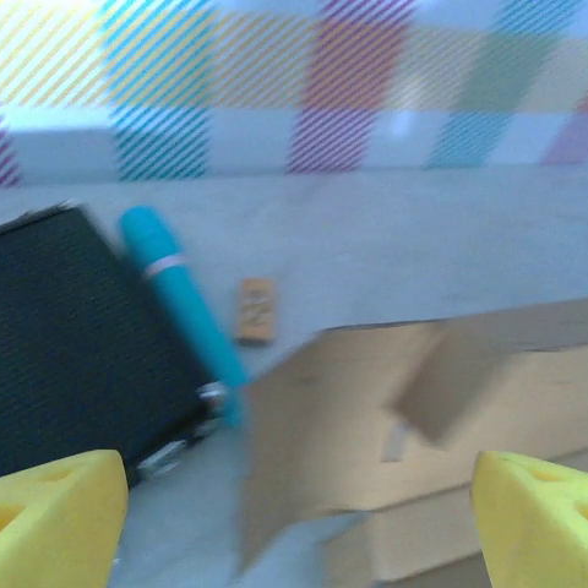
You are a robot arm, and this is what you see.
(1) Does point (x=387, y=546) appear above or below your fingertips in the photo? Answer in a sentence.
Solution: In the photo, point (x=387, y=546) is below the fingertips.
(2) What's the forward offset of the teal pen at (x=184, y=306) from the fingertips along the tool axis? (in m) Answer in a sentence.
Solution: Measured along the approach axis, the fingertips are short of the teal pen at (x=184, y=306) by 0.261 m.
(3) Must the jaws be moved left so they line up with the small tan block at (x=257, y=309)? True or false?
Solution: true
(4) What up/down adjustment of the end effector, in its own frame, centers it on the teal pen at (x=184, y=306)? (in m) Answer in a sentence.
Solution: The up/down move of the end effector in its own frame that lines it up with the teal pen at (x=184, y=306) is 0.098 m down.
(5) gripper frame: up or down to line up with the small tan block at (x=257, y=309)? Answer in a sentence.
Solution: In the end effector's frame, pointing straight at the small tan block at (x=257, y=309) requires the gripper to move down.
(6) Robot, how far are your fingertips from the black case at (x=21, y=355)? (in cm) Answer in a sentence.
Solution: The distance separating the black case at (x=21, y=355) from the fingertips is 26.0 cm.
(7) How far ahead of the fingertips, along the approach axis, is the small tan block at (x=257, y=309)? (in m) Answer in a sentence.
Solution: Moving straight along its axis, the tool tip reaches the level of the small tan block at (x=257, y=309) after 0.292 m.
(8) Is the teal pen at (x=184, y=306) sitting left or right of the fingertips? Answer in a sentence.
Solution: Measured against the claw, the teal pen at (x=184, y=306) lies left.
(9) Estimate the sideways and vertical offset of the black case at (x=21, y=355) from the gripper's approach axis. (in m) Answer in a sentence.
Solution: In the gripper's frame, pointing the fingers straight at the black case at (x=21, y=355) calls for a shift of 0.167 m to the left and 0.088 m down.
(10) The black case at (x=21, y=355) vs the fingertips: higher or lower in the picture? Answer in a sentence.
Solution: The black case at (x=21, y=355) is higher in the picture.
